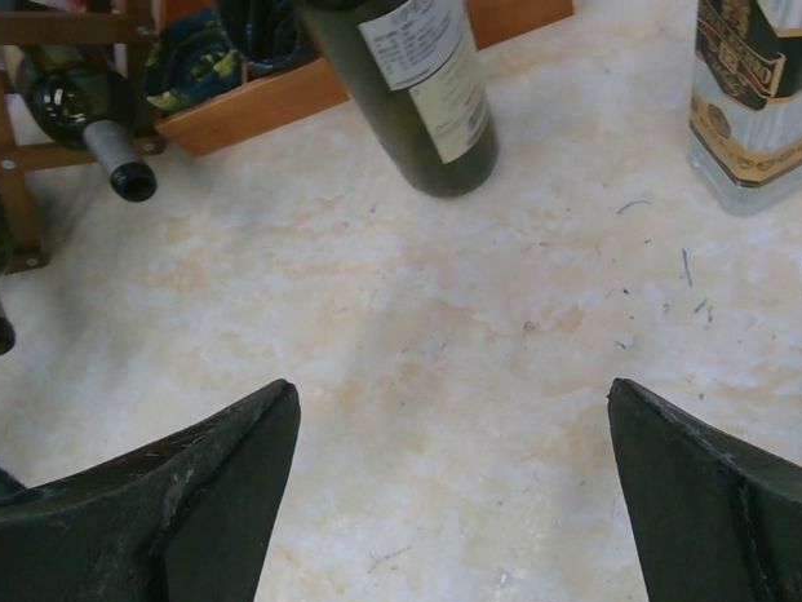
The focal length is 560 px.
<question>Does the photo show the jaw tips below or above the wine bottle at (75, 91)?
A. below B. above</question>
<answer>A</answer>
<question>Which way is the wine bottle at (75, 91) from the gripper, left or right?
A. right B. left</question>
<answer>B</answer>
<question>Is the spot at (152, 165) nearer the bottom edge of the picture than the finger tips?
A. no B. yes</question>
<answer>A</answer>
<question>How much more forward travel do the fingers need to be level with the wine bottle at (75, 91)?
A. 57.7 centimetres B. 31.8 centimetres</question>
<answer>B</answer>
